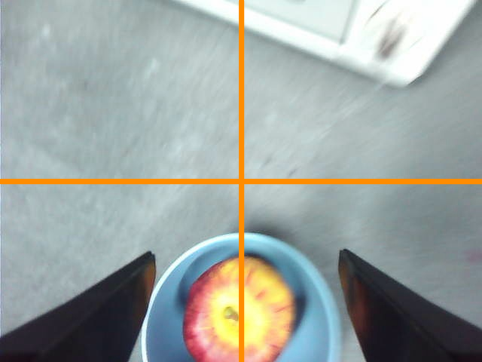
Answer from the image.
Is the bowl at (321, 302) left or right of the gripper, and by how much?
right 47 mm

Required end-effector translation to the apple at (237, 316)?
left 6 mm, down 79 mm and forward 58 mm

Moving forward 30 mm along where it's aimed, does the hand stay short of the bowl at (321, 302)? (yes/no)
yes

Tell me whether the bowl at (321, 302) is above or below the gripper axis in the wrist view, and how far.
down 81 mm

